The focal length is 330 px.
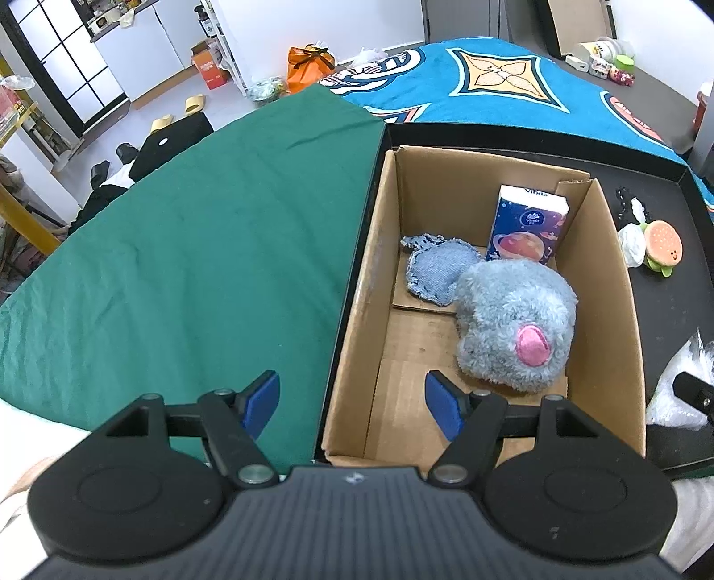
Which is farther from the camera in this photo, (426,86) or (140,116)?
(140,116)

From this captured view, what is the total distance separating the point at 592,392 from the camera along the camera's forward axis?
154 millimetres

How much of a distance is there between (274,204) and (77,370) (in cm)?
33.5

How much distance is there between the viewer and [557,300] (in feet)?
0.476

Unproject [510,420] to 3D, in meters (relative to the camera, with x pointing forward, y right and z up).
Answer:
(0.084, 0.046, -0.036)

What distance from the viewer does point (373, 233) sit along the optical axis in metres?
0.175

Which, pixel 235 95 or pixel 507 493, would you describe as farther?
pixel 235 95

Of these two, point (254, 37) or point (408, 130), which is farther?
point (254, 37)

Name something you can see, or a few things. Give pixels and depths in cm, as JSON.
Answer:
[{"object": "denim pouch", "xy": [437, 276], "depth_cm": 23.6}, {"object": "blue tissue pack", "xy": [526, 227], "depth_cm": 20.4}, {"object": "blue patterned cloth", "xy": [491, 80], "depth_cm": 39.9}, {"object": "open cardboard box", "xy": [366, 285], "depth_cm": 16.3}, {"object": "green cloth", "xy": [201, 245], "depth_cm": 35.2}]

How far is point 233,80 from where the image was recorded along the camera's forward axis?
1521mm

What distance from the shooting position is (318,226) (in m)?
0.325

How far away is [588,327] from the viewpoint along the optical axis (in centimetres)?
17.2

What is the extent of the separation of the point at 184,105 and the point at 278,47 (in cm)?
80.2

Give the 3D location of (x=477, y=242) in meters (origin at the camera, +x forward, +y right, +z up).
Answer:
(0.256, 0.102, 0.045)

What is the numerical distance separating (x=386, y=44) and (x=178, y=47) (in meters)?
1.498

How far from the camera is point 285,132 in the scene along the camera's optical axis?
1.373 feet

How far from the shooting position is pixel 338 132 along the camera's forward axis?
1.290 ft

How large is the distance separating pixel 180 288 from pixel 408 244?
24.5cm
